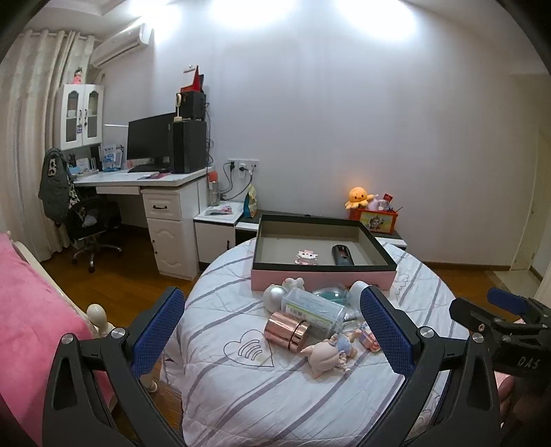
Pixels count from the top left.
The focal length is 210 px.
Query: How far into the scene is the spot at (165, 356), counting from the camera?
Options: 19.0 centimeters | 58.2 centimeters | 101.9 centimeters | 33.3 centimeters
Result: 33.3 centimeters
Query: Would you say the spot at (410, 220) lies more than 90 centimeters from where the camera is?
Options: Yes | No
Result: Yes
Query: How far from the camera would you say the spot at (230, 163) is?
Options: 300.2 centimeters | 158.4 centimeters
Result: 158.4 centimeters
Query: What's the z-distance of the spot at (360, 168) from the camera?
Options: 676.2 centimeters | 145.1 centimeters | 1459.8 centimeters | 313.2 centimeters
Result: 145.1 centimeters
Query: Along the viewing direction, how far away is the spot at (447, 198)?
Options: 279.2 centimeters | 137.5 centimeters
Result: 137.5 centimeters
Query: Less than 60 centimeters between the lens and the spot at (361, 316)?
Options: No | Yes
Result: Yes
